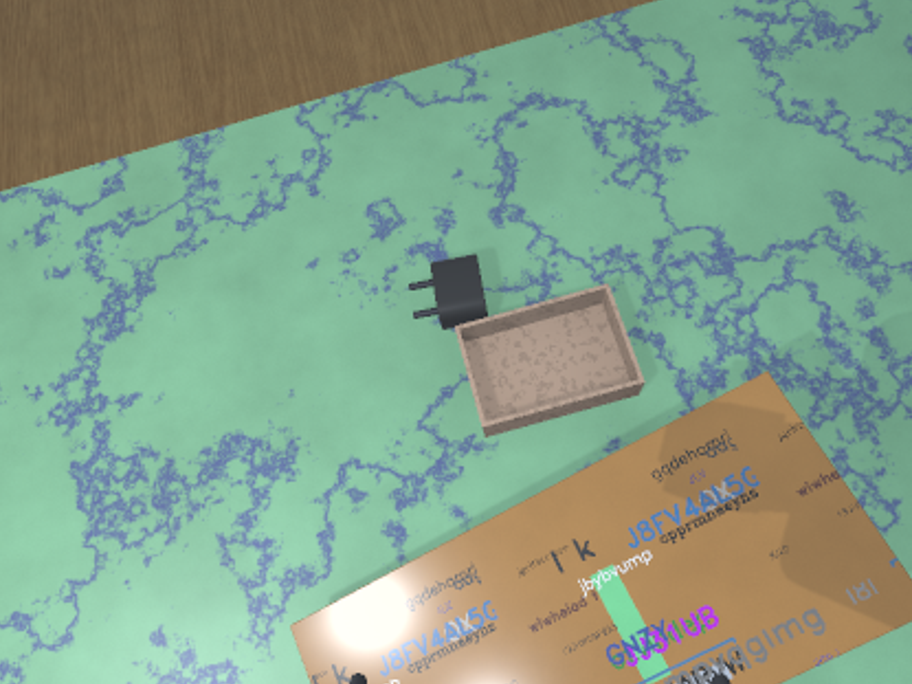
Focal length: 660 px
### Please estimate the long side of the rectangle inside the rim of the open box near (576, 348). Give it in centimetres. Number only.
9

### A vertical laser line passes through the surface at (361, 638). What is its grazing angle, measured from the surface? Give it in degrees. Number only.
80

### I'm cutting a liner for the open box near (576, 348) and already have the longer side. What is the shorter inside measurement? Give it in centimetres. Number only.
6

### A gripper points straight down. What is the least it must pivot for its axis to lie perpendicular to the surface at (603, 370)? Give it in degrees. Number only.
0

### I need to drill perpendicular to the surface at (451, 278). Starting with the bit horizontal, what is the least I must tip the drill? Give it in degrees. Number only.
90

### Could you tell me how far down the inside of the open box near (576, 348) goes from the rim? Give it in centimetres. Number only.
2

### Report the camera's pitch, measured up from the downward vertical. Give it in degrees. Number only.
24

